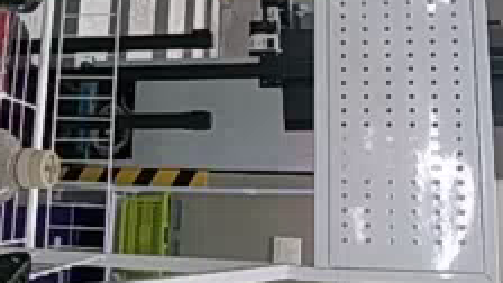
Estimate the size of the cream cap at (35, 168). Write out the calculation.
True span ≈ 3.2 cm
Endpoints: (16, 168), (59, 168)
Span in pixels = 59 - 16 = 43 px
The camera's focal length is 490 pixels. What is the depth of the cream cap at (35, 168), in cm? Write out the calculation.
Depth = focal length * true span / span in pixels = 490 * 3.2 / 43 = 36.5 cm
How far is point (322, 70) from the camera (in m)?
0.56
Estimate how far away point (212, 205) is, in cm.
225.2
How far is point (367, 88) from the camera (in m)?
0.55
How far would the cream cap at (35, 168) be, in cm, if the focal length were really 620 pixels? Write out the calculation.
Depth = focal length * true span / span in pixels = 620 * 3.2 / 43 = 46.1 cm
